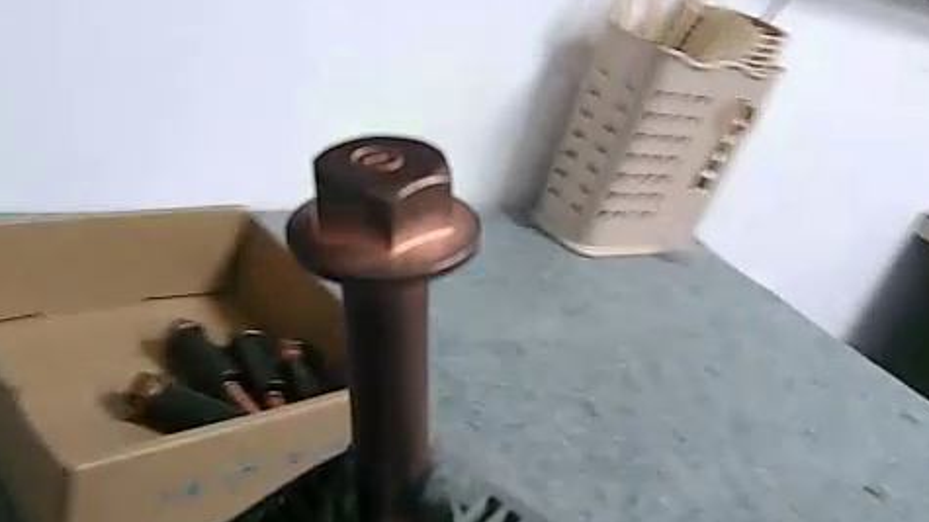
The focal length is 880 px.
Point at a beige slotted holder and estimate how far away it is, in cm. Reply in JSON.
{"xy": [654, 124], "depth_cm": 62.2}
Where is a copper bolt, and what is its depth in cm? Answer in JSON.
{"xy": [380, 378], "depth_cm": 11.0}
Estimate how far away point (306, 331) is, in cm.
42.5
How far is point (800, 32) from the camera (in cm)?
75.3
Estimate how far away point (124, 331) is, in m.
0.420
